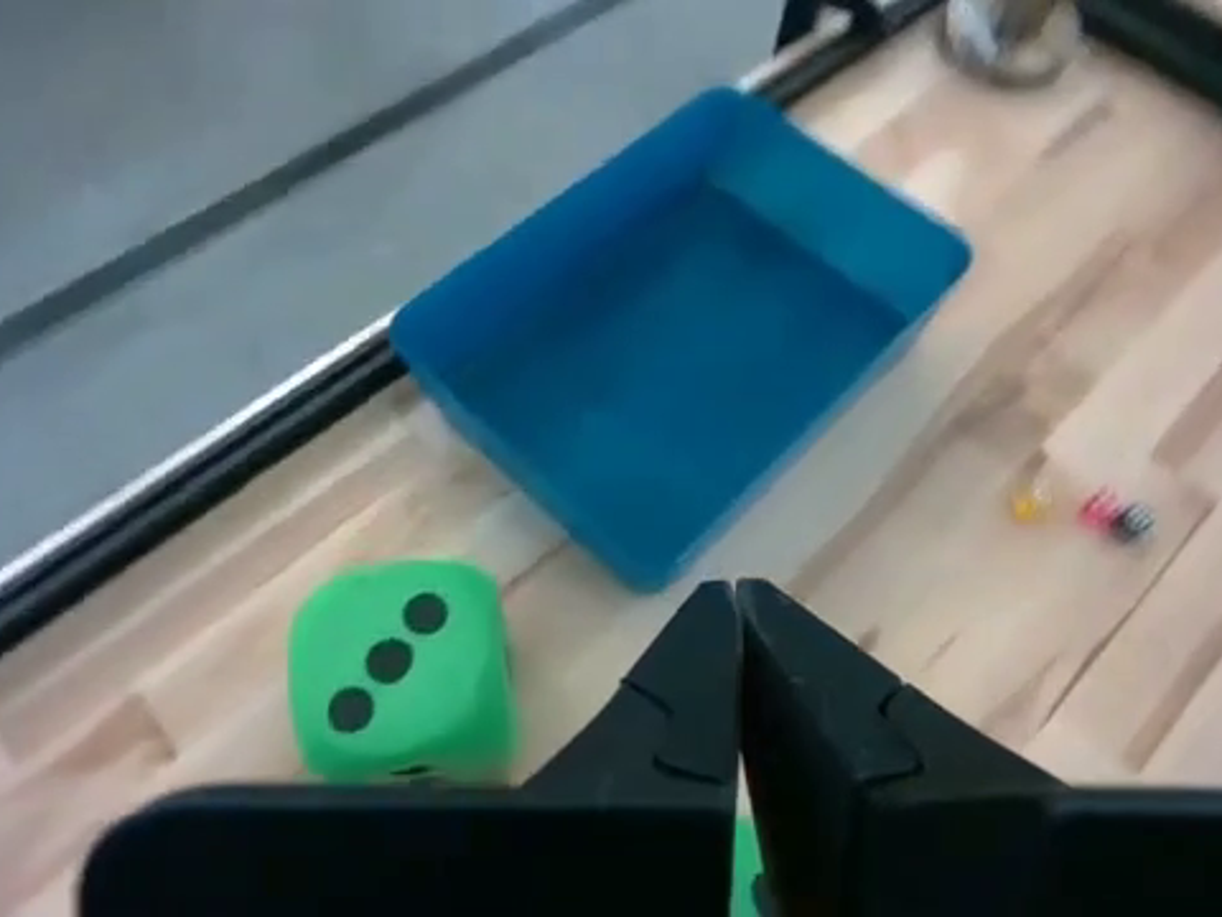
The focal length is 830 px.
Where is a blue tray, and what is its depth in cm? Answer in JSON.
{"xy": [645, 345], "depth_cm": 47.3}
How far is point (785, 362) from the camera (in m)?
0.47
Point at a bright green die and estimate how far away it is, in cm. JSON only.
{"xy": [395, 661], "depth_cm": 31.2}
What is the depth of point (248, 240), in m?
1.59
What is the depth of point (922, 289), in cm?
46.2
